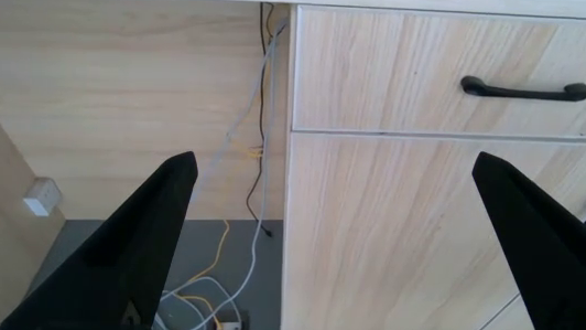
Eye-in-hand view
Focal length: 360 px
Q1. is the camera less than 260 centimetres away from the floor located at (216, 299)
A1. Yes.

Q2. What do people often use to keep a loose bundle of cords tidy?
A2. Cable ties or Velcro straps

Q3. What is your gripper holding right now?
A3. My gripper isn't holding anything; its jaws are open and empty.

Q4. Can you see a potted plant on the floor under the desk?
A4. No, there is no potted plant there, just some cables and a small item or two on the grey floor.

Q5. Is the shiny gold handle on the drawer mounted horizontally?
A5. The handle is mounted horizontally, but it's black rather than gold.

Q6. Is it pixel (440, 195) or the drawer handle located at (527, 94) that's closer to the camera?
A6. The drawer handle located at (527, 94).

